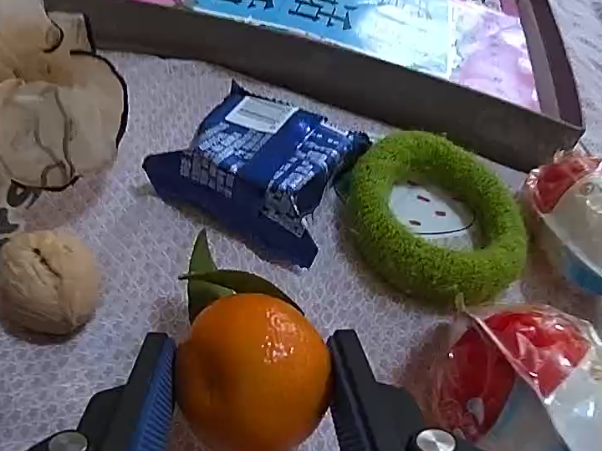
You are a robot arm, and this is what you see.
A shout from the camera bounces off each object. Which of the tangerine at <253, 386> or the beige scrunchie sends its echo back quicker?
The tangerine.
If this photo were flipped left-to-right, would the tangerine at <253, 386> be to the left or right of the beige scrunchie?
Left.
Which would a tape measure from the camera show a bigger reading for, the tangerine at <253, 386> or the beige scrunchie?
The beige scrunchie.
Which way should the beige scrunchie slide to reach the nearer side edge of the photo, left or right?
Left.
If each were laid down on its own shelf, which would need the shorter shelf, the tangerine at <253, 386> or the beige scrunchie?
The tangerine.
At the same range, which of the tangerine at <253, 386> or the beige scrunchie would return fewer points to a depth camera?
The tangerine.
